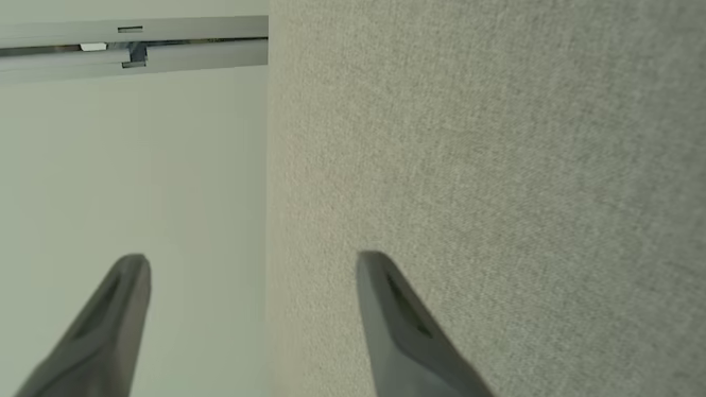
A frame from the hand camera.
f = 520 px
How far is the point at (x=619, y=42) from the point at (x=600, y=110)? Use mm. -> My estimate is 16 mm.
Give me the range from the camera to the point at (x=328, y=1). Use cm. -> The point at (x=328, y=1) sits about 28.6 cm away.
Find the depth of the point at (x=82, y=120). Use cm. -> Depth: 75.7 cm.
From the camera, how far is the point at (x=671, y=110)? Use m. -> 0.133 m, roughly.
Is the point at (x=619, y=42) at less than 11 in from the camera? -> yes
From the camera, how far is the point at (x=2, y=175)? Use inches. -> It's roughly 29.3 in from the lens.
